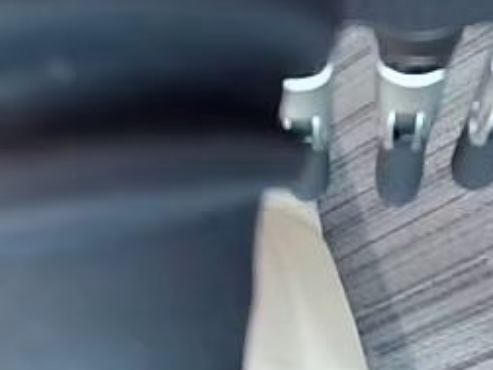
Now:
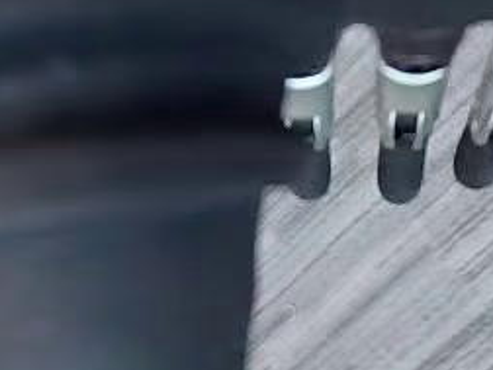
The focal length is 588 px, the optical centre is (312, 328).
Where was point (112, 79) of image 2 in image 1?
on the gripper
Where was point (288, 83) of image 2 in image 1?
on the gripper
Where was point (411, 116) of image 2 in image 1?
on the gripper
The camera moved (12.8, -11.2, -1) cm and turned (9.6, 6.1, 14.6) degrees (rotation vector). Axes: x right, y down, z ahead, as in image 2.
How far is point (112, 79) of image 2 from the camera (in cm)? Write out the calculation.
Same point in image 1: it moves with the camera, so can't triangulate
Depth by eye ≈ 5.0 cm
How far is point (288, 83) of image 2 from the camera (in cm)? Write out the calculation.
Same point in image 1: it moves with the camera, so can't triangulate
Depth by eye ≈ 6.4 cm
